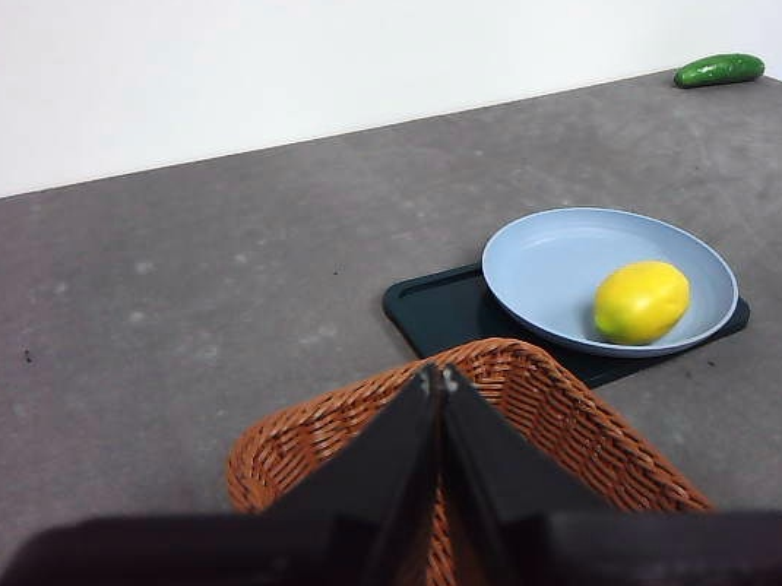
Prompt: need width of the bright-yellow lemon located at (x=642, y=303)
A. 0.069 m
B. 0.042 m
Response: A.

Prompt: I'd like to know which is nearer the camera: the green cucumber located at (x=719, y=72) or the light-blue plate located at (x=573, y=259).
A. the green cucumber
B. the light-blue plate
Response: B.

Prompt: Which of the brown wicker basket located at (x=544, y=405) or the bright-yellow lemon located at (x=642, y=303) is the shorter distance from the camera?
A. the bright-yellow lemon
B. the brown wicker basket
Response: B.

